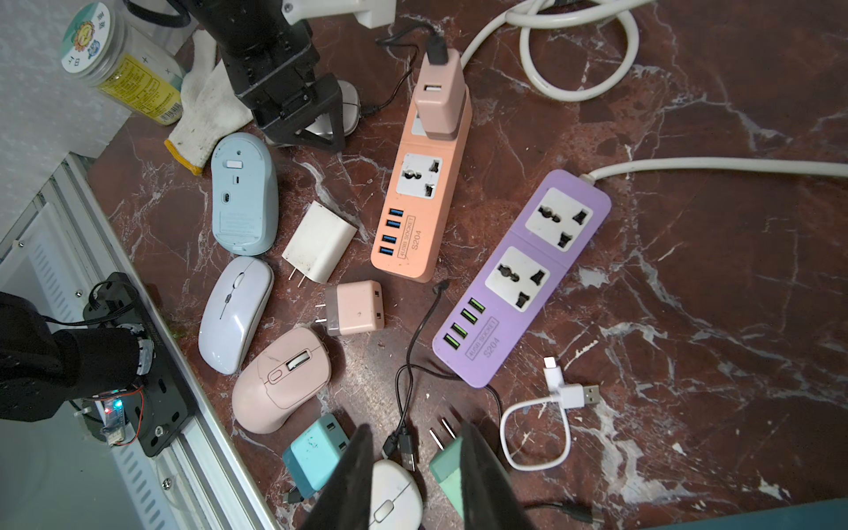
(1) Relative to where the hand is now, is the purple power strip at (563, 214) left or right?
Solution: right
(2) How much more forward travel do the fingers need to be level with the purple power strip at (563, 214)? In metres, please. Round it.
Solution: Something like 0.15 metres.
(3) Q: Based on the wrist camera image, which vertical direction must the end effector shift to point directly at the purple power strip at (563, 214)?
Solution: Up from the camera's view.
